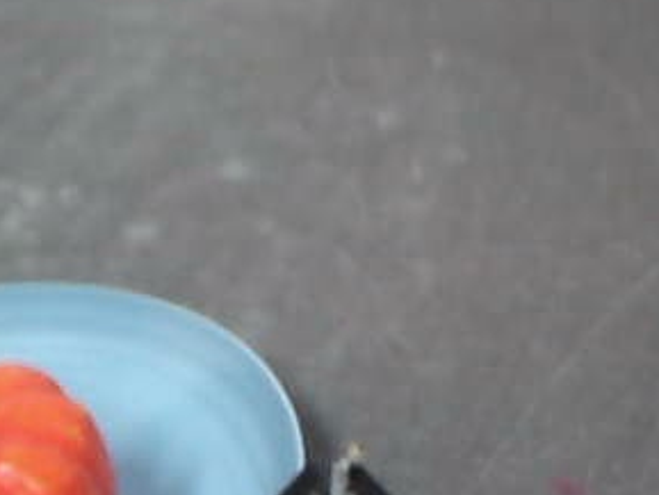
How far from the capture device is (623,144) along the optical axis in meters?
0.47

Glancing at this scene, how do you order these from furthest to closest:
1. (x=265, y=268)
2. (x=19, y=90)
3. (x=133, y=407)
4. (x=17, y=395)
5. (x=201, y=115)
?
1. (x=19, y=90)
2. (x=201, y=115)
3. (x=265, y=268)
4. (x=133, y=407)
5. (x=17, y=395)

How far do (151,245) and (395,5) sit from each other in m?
0.31

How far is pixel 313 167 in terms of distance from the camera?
472mm

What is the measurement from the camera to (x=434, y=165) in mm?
467

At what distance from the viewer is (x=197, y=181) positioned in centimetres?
46.7

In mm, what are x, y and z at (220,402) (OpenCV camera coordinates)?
(-34, 48, 315)

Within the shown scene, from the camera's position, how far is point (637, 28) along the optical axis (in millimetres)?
601

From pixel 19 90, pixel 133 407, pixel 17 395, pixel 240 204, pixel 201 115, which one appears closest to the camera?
pixel 17 395

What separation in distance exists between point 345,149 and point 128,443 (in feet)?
0.70

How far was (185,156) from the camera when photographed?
0.49 meters

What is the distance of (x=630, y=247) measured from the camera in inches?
15.68

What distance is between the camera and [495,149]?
0.48 m

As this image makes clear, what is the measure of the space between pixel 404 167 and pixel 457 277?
0.09 m

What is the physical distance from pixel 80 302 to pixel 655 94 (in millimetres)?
316

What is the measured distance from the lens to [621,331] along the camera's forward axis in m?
0.35

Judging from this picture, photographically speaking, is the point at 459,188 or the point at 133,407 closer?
the point at 133,407

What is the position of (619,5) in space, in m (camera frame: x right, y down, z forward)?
(0.178, -0.148, 0.639)

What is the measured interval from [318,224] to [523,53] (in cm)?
21.3

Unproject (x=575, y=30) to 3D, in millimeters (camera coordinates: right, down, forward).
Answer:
(143, -126, 603)

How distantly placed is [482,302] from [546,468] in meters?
0.09

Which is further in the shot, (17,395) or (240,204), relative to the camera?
(240,204)

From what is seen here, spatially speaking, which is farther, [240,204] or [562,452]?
[240,204]
